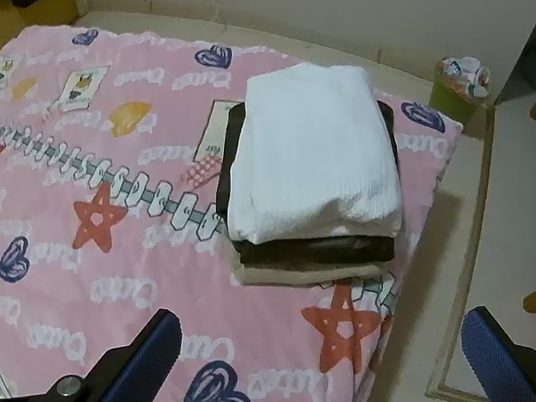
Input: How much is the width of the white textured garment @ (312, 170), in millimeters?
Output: 252mm
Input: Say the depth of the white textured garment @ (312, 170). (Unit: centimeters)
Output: 51.5cm
